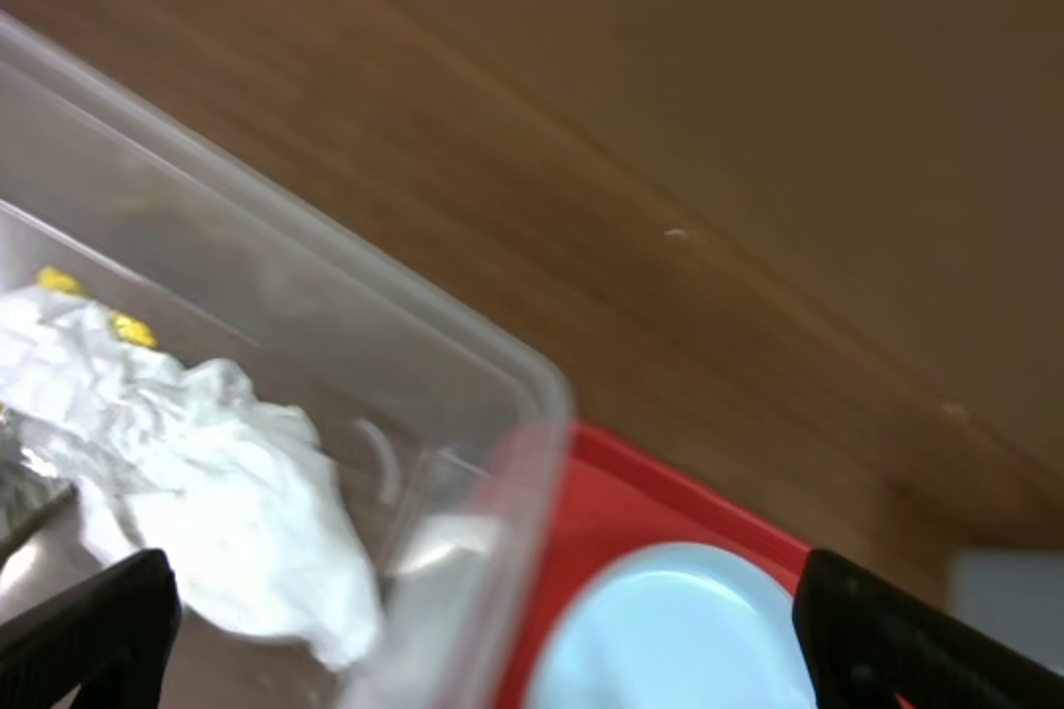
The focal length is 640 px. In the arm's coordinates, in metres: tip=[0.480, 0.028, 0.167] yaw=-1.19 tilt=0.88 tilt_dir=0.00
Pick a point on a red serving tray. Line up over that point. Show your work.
Red serving tray: at (633, 505)
Spot straight below the gripper: (315, 581)
Offset right in the picture ≈ 0.160 m
Offset up in the picture ≈ 0.038 m
Picture right, in the arm's axes = (cos(yaw), sin(yaw)) = (cos(-1.19), sin(-1.19)) = (0.372, -0.928)
Picture up, in the arm's axes = (-sin(yaw), cos(yaw)) = (0.928, 0.372)
Move = offset right × picture right + offset up × picture up = 0.160 × (0.372, -0.928) + 0.038 × (0.928, 0.372) = (0.095, -0.134) m
New position = tip + move = (0.480, 0.028) + (0.095, -0.134) = (0.575, -0.106) m
Length of the move = √(0.095² + (-0.134)²) = 0.164 m
Already lined up (within 0.02 m)? 0.164 ≥ 0.02, so no
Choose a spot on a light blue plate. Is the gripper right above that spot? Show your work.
Light blue plate: at (672, 639)
Spot straight below the gripper: (315, 581)
Offset right in the picture ≈ 0.176 m
Offset up in the picture ≈ -0.024 m
Picture right, in the arm's axes = (cos(yaw), sin(yaw)) = (cos(-1.19), sin(-1.19)) = (0.372, -0.928)
Picture up, in the arm's axes = (-sin(yaw), cos(yaw)) = (0.928, 0.372)
Move = offset right × picture right + offset up × picture up = 0.176 × (0.372, -0.928) + (-0.024) × (0.928, 0.372) = (0.043, -0.172) m
New position = tip + move = (0.480, 0.028) + (0.043, -0.172) = (0.523, -0.144) m
Length of the move = √(0.043² + (-0.172)²) = 0.177 m
Lined up (within 0.02 m)? 0.177 ≥ 0.02, so no
